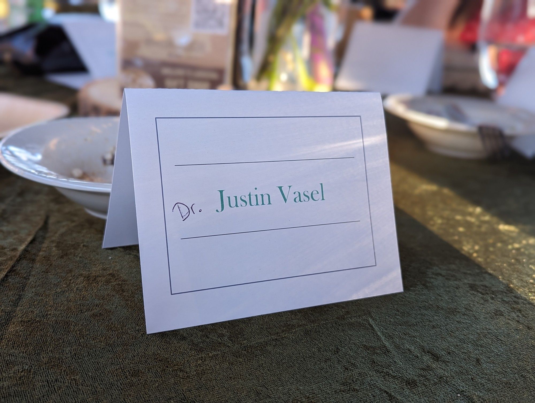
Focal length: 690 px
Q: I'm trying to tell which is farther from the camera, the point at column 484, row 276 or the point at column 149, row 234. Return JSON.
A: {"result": "point at column 484, row 276"}
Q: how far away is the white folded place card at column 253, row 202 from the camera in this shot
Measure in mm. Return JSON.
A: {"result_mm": 362}
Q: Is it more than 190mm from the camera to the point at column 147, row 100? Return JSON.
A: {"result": true}
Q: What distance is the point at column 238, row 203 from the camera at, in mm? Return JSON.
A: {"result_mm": 358}
